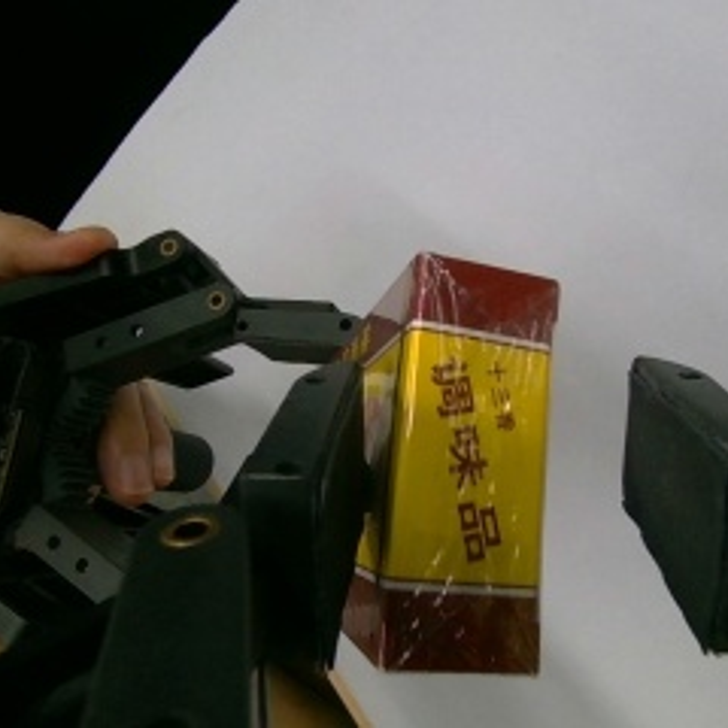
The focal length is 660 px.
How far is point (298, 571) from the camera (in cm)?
6.9
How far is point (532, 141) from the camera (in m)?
0.326
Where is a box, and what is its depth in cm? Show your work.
Position in the image: (450, 347)
Edge pixels: (434, 668), (455, 259)
Size in the image = sqrt((455 - 434)^2 + (668 - 259)^2) = 410 px
Actual size: about 6.6 cm
Distance = focal length * actual size / size in the image = 660 * 6.6 / 410 = 10.6 cm
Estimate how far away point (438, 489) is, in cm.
10.5
